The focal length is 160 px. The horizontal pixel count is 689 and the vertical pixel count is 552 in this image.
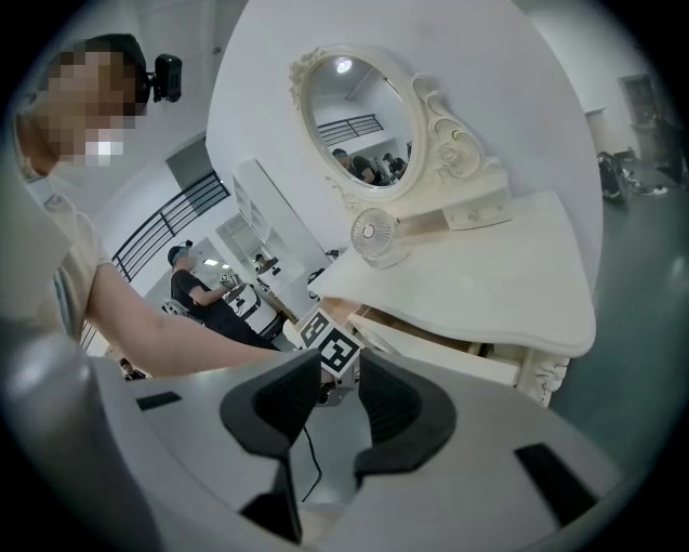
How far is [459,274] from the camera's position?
28.1cm

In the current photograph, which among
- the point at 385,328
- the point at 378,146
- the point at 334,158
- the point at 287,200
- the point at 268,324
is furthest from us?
the point at 268,324

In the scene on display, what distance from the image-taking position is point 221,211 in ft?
9.703

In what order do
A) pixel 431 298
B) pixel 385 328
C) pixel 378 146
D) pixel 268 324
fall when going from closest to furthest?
pixel 431 298 → pixel 385 328 → pixel 378 146 → pixel 268 324

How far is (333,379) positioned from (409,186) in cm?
60.1

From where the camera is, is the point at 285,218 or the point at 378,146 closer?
the point at 378,146

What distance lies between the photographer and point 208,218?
2865mm

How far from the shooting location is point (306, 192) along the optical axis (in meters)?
1.088

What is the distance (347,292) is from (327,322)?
1.009 ft

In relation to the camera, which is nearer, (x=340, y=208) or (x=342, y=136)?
(x=342, y=136)

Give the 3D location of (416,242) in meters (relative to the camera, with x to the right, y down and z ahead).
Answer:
(0.233, -0.106, 0.495)

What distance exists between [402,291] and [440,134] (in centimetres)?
44.2

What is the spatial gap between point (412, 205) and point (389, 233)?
0.760ft

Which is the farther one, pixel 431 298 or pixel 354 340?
pixel 431 298

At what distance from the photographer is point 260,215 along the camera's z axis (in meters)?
1.407

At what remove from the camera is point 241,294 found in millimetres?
2551

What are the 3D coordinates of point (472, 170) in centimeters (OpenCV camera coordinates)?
(34.9, -28.6, 33.1)

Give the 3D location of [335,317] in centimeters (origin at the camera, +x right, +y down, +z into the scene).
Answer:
(-3.9, 19.0, 73.3)

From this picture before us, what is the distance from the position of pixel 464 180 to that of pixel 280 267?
9.617 feet

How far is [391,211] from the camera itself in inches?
24.99

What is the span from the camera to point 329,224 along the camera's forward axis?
45.73 inches

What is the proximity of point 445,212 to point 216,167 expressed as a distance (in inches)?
164.42

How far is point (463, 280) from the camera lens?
0.262 m
